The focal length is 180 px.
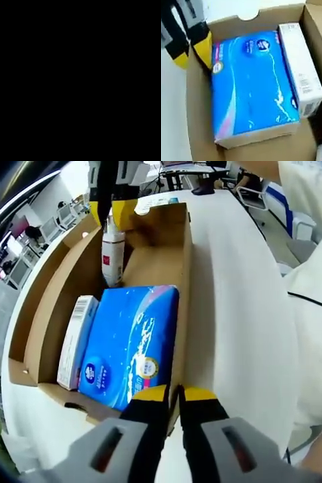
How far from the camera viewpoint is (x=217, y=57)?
0.23 metres

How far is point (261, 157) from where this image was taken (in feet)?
0.69

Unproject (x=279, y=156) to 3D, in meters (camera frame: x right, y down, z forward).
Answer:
(0.044, 0.096, 0.205)

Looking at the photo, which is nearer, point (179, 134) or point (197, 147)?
point (197, 147)

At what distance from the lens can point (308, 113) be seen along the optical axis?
0.671ft

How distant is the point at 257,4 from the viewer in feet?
1.24

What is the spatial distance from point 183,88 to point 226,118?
0.15 meters

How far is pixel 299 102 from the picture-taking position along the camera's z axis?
0.573 ft

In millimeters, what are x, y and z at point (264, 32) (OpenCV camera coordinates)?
(28, -67, 240)

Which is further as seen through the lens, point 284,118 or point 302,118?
point 302,118

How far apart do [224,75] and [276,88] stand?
6.6 cm

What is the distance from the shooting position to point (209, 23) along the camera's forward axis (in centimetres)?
22.3

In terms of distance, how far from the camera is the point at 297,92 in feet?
0.58

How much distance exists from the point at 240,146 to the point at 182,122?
0.11 meters

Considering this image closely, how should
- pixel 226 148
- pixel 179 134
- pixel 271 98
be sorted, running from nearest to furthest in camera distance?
pixel 271 98
pixel 226 148
pixel 179 134

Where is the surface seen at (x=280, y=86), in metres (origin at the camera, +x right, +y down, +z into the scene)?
(0.043, 0.007, 0.193)

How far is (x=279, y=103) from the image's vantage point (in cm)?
18.3

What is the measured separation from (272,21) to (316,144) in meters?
0.18

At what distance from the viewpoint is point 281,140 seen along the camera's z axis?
0.702ft

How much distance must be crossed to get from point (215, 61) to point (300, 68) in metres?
0.11

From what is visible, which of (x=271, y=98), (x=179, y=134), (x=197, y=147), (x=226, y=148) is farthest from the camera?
(x=179, y=134)

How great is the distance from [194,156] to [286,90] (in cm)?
12.0

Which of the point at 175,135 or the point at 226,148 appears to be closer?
the point at 226,148
